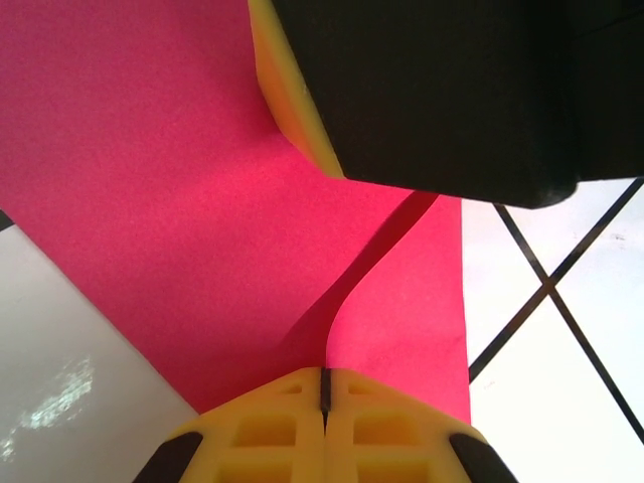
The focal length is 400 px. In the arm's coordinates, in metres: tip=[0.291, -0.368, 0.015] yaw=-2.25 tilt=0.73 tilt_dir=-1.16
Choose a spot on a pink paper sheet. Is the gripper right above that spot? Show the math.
Pink paper sheet: at (151, 173)
Where the gripper would land: (317, 384)
Offset right in the picture ≈ -0.042 m
Offset up in the picture ≈ 0.049 m
Picture right, in the arm's axes = (cos(yaw), sin(yaw)) = (cos(-2.25), sin(-2.25)) = (-0.628, -0.778)
Picture up, in the arm's axes = (-sin(yaw), cos(yaw)) = (0.778, -0.628)
Move = offset right × picture right + offset up × picture up = -0.042 × (-0.628, -0.778) + 0.049 × (0.778, -0.628) = (0.064, 0.002) m
New position = tip + move = (0.291, -0.368) + (0.064, 0.002) = (0.355, -0.366) m
Distance to move = √(0.064² + 0.002²) = 0.064 m
Lined up (within 0.02 m)? 0.064 ≥ 0.02, so no
